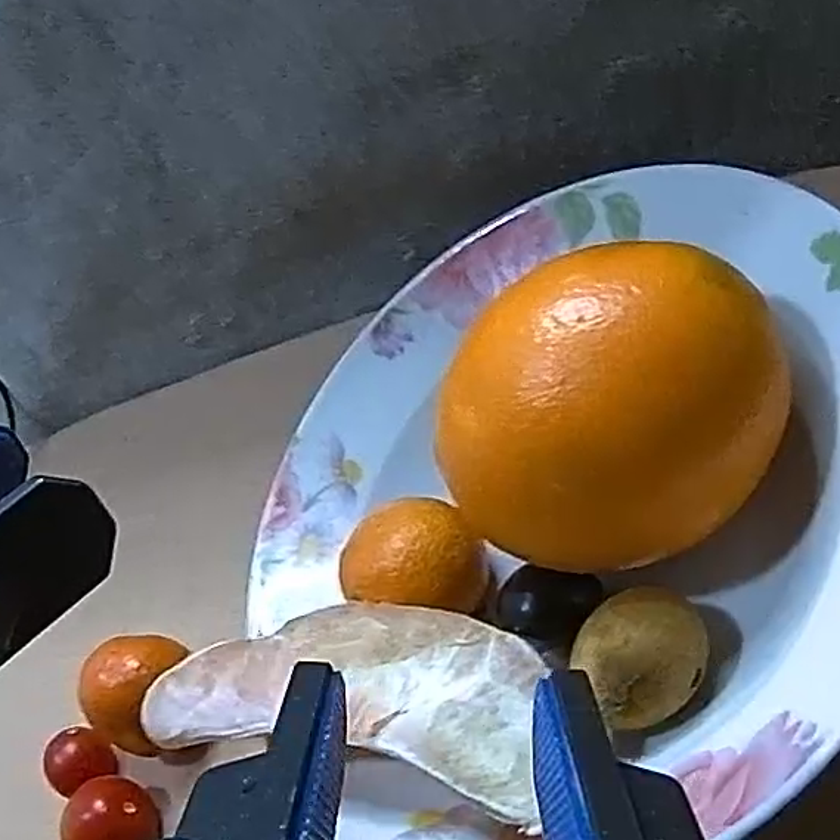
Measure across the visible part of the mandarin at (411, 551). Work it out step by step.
True span ≈ 3.4 cm
Opposite edges: (345, 543), (485, 561)
Apparent span = sqrt((485 - 345)^2 + (561 - 543)^2) = 141 px
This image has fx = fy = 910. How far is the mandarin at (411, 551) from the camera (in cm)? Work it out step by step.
Depth = focal length * true span / apparent span = 910 * 3.4 / 141 = 21.9 cm
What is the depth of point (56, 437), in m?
0.44
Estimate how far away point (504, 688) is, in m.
0.18
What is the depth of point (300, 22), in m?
0.22
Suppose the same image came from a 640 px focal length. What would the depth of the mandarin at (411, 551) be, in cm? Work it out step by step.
Depth = focal length * true span / apparent span = 640 * 3.4 / 141 = 15.4 cm
